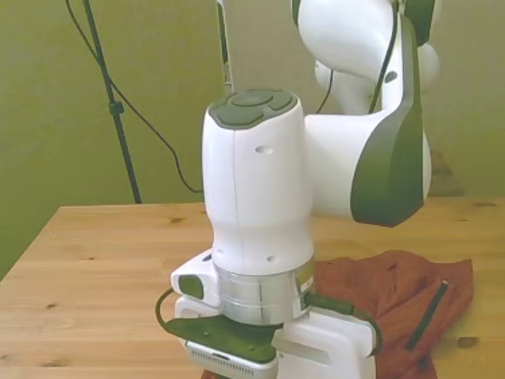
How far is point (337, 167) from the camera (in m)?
0.451
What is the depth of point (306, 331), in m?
0.444
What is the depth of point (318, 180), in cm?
45.8
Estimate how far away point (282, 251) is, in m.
0.418
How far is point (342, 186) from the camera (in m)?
0.454
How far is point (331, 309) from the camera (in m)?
0.438
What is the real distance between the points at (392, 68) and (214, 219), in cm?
23.7
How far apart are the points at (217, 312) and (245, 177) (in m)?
0.147
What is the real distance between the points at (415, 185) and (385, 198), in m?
0.028
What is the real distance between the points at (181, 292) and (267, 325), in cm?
9.0
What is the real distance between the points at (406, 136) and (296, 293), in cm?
15.8
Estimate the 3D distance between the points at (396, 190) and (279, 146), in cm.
11.5
